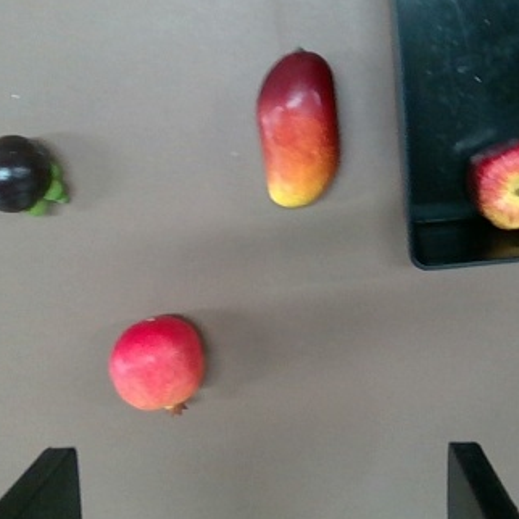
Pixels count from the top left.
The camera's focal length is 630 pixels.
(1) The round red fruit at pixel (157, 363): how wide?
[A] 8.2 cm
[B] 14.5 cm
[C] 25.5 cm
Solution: [A] 8.2 cm
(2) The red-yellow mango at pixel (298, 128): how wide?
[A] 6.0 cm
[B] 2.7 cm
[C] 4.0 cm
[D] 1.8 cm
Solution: [A] 6.0 cm
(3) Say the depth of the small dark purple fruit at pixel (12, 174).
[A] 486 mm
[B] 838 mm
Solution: [A] 486 mm
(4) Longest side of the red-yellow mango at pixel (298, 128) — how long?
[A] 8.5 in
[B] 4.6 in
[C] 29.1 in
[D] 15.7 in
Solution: [B] 4.6 in
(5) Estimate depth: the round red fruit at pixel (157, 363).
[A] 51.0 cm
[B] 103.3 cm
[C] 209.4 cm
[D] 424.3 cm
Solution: [A] 51.0 cm
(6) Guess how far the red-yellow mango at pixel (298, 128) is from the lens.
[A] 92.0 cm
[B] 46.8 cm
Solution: [B] 46.8 cm
